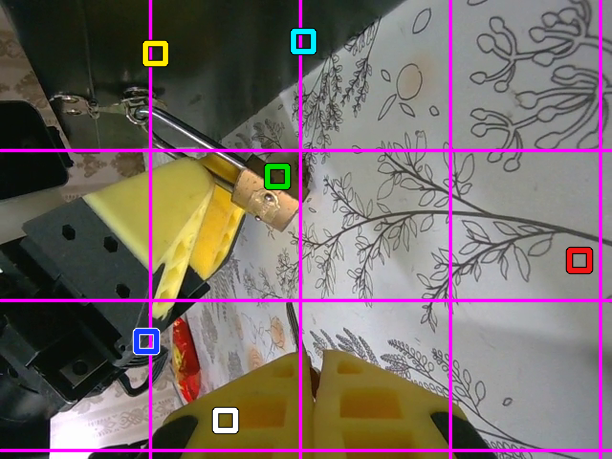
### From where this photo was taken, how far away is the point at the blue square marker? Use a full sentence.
The depth of the point at the blue square marker is 148 millimetres.

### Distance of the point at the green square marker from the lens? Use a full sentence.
The point at the green square marker has a depth from the camera of 139 millimetres.

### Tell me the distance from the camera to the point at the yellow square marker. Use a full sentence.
Measured from the camera, the point at the yellow square marker is 103 millimetres away.

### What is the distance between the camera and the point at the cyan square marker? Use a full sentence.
From where the picture was taken, the point at the cyan square marker is about 109 millimetres away.

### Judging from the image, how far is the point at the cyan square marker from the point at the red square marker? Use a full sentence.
The point at the cyan square marker and the point at the red square marker are 90 millimetres apart.

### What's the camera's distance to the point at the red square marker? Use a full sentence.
From where the picture was taken, the point at the red square marker is about 65 millimetres away.

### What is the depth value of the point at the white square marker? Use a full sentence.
As far as I can tell, the point at the white square marker is 64 millimetres from the camera.

